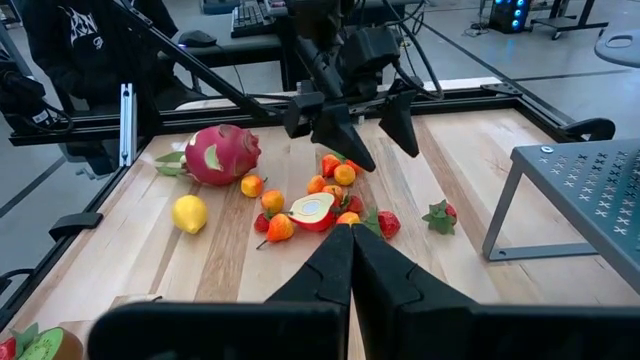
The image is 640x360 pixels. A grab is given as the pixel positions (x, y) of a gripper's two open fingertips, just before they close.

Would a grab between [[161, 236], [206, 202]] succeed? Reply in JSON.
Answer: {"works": true}

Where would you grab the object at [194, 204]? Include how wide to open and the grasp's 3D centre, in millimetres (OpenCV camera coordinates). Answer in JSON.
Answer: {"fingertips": [[167, 231], [216, 212]], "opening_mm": 63, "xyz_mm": [-165, 52, 420]}

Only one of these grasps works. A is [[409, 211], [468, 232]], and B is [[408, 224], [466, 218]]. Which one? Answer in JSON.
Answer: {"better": "B", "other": "blocked"}

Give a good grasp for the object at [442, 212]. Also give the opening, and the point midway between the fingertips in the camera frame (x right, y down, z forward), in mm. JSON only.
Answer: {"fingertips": [[412, 227], [465, 217]], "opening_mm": 69, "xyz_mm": [144, 50, 394]}

